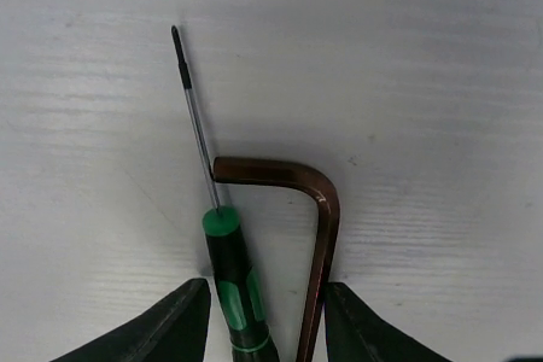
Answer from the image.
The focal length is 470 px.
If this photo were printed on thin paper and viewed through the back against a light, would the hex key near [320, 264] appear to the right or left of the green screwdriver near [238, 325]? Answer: left
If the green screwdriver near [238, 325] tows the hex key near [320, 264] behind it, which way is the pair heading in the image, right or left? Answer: left
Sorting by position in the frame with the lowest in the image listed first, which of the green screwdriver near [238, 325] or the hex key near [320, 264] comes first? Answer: the green screwdriver
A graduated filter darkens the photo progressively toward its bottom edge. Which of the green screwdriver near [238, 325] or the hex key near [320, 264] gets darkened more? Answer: the green screwdriver
